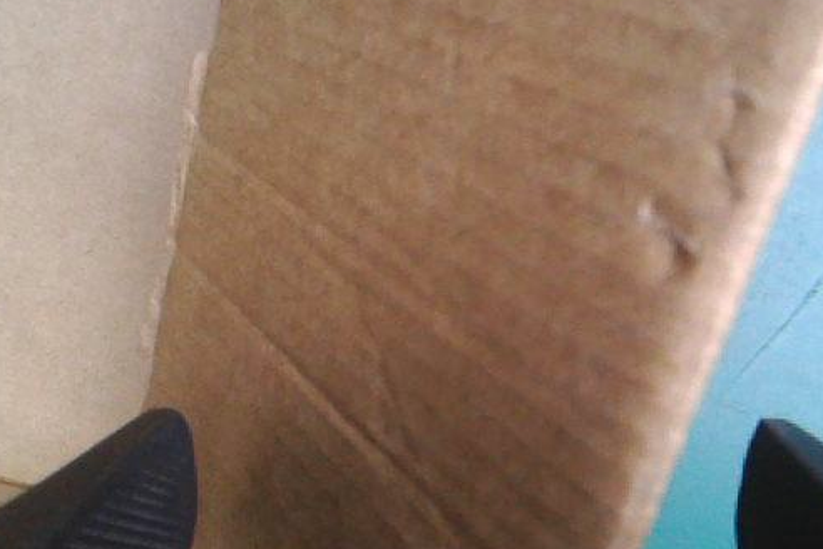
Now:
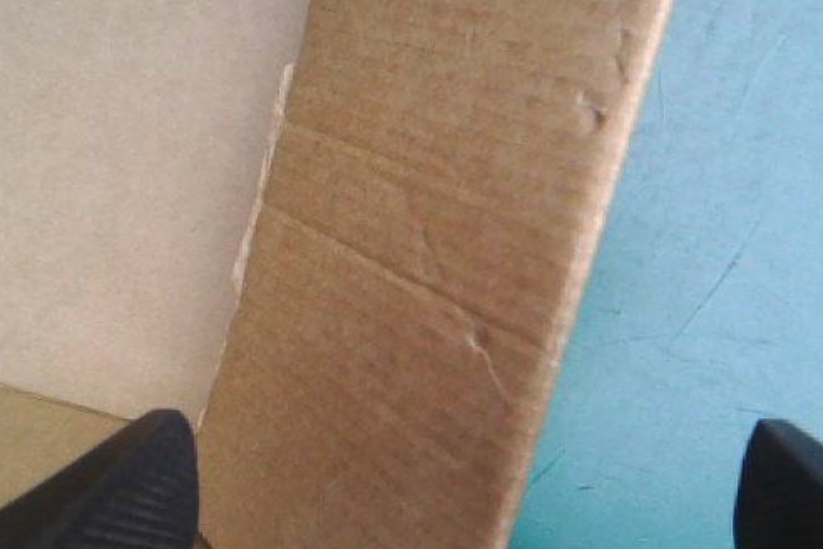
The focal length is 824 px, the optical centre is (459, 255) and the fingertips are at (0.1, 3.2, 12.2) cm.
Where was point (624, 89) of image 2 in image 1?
[735, 210]
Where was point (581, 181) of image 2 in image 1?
[644, 366]
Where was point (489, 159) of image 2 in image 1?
[481, 278]
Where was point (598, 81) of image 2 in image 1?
[682, 184]
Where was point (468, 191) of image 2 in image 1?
[449, 322]
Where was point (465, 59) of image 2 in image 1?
[445, 96]
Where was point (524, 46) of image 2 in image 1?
[544, 92]
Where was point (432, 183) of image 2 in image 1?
[394, 290]
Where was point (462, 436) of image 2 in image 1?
out of view
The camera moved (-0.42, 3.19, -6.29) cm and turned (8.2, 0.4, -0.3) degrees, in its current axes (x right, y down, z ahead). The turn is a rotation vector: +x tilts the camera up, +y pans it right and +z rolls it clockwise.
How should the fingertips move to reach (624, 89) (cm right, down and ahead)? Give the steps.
Match in image 1: (735, 210)
Lens distortion: small
Corrected for the turn = (735, 210) rotated by (-8.2, -0.4, 0.3) degrees = (729, 330)
Parallax in y = 330 - 89 = 241 px
Pixels from centre = 330 - 255 = 75 px
Depth = (focal length * move down - pixels from centre * move ahead) / parallax = (824 * 3.19 - 75 * (-6.29)) / 241 = (2628.56 - (-471.75)) / 241 = 3100.31 / 241 = 12.9 cm
Right of the camera = (x - centre x) * depth / focal length = (624 - 459) * 12.9 / 824 = 2.6 cm
Down from the camera = (y - centre y) * depth / focal length = (89 - 255) * 12.9 / 824 = -2.6 cm
Offset = (right, down, depth) - fingertips = (2.6, -2.6, 12.9) - (0.1, 3.2, 12.2) = (2.5, -5.8, 0.7) cm
Between the fingers? no
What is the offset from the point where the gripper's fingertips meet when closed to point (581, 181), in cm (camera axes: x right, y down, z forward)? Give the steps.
Match in image 1: (644, 366)
Lens distortion: small
Corrected for the turn = (644, 366) rotated by (-8.2, -0.4, 0.3) degrees = (643, 490)
Parallax in y = 490 - 181 = 309 px
Pixels from centre = 490 - 255 = 235 px
Depth = (focal length * move down - pixels from centre * move ahead) / parallax = (824 * 3.19 - 235 * (-6.29)) / 309 = (2628.56 - (-1478.15)) / 309 = 4106.71 / 309 = 13.3 cm
Right of the camera = (x - centre x) * depth / focal length = (581 - 459) * 13.3 / 824 = 2.0 cm
Down from the camera = (y - centre y) * depth / focal length = (181 - 255) * 13.3 / 824 = -1.2 cm
Offset = (right, down, depth) - fingertips = (2.0, -1.2, 13.3) - (0.1, 3.2, 12.2) = (1.9, -4.4, 1.1) cm
Between the fingers? no
